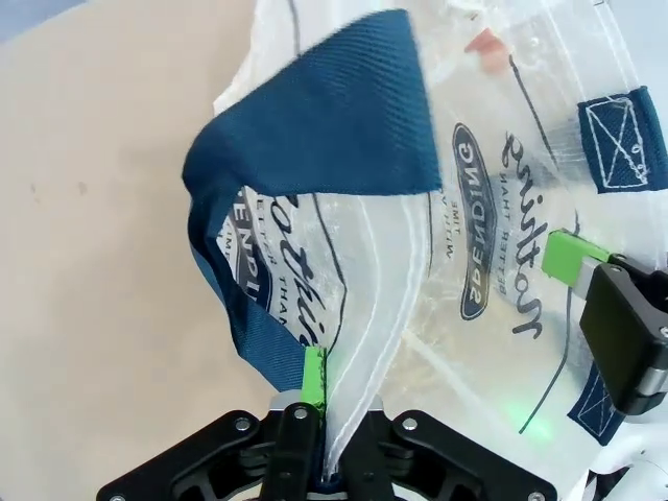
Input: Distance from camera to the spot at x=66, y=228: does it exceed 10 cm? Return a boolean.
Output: true
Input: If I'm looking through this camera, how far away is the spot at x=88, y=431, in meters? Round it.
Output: 0.36 m
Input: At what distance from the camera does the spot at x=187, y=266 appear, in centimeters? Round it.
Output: 36 cm
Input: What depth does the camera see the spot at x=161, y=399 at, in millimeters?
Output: 381 mm
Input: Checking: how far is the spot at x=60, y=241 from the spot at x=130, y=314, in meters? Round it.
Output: 0.11 m
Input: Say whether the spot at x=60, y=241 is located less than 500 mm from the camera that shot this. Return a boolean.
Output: true
